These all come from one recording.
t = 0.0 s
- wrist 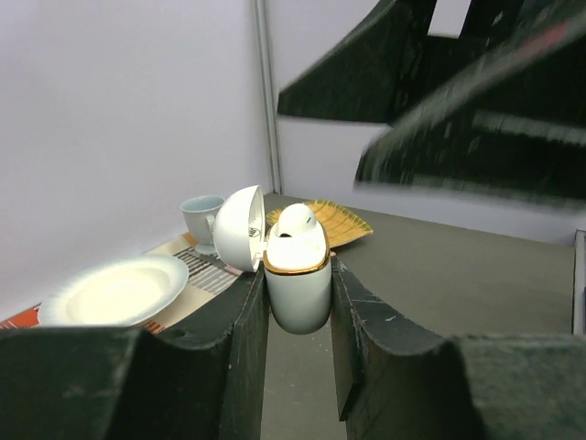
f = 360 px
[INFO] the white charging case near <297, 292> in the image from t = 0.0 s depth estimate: 11.4 cm.
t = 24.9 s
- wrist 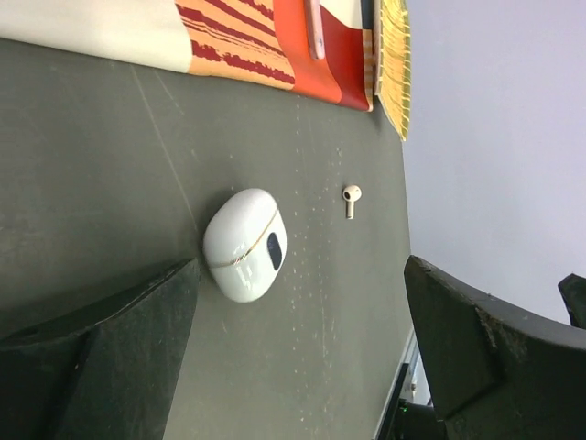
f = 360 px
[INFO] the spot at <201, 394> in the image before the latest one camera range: 5.4 cm.
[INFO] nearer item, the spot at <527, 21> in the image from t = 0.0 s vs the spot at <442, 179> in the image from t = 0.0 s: The spot at <442, 179> in the image from t = 0.0 s.
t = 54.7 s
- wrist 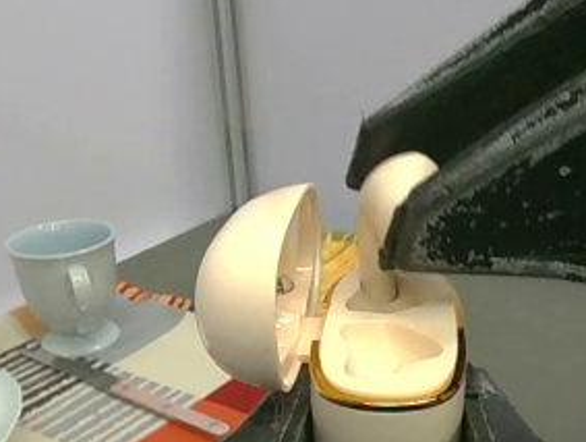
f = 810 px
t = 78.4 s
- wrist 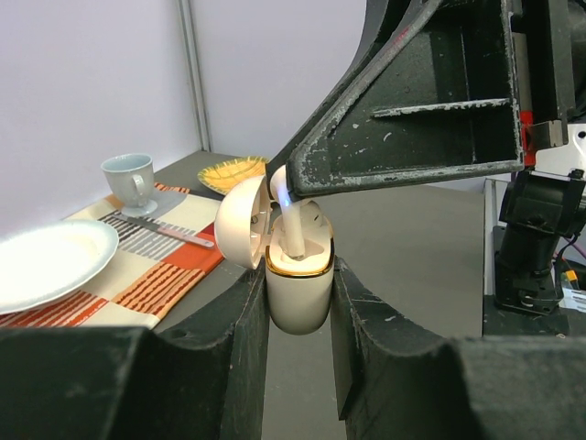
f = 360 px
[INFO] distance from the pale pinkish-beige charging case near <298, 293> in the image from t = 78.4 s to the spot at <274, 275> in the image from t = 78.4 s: 0.9 cm.
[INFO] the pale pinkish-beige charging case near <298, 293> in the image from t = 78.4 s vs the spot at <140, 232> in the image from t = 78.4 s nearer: The pale pinkish-beige charging case near <298, 293> in the image from t = 78.4 s.
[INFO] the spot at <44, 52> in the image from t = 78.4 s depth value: 60.2 cm.
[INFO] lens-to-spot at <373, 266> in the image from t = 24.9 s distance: 42.1 cm.
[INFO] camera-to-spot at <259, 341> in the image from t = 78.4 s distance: 10.3 cm.
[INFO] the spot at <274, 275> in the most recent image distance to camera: 11.0 cm.
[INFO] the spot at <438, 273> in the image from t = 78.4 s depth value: 49.9 cm.
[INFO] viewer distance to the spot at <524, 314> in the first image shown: 47.7 cm.
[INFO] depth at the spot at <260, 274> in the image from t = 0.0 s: 12.3 cm.
